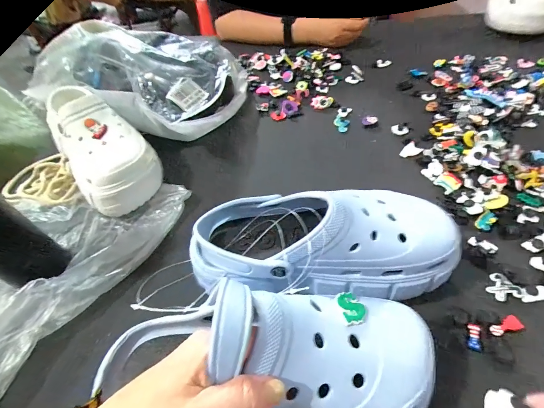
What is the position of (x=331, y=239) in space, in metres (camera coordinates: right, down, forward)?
(0.049, 0.030, 0.240)

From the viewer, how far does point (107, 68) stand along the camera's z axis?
0.458 m

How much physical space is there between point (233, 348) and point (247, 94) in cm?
51.2

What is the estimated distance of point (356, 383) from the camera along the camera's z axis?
7.86 inches

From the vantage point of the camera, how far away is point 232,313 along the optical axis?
17.7cm

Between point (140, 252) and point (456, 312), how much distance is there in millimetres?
360

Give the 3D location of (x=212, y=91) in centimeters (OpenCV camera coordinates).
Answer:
(-9.8, -18.5, 48.0)

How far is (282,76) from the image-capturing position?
0.615 metres

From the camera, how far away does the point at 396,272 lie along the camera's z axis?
0.264m

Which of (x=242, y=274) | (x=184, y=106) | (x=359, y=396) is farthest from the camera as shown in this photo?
(x=184, y=106)

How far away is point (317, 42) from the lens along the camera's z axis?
2.236 ft

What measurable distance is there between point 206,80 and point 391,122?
31.7 centimetres

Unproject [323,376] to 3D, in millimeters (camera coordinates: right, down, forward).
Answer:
(35, 118, 199)

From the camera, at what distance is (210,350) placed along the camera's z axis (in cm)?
16.8

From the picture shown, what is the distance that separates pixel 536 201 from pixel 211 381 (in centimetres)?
42.9

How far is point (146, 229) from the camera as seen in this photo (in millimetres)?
390

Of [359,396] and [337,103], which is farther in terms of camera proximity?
[337,103]

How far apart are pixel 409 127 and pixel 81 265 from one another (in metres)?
0.506

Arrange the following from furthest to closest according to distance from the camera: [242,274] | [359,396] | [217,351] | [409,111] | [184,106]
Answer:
[409,111] → [184,106] → [242,274] → [359,396] → [217,351]

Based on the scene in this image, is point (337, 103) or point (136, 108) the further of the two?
point (337, 103)

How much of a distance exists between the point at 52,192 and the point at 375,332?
18.14 inches

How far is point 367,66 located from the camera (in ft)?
2.058

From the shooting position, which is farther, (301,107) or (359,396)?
(301,107)
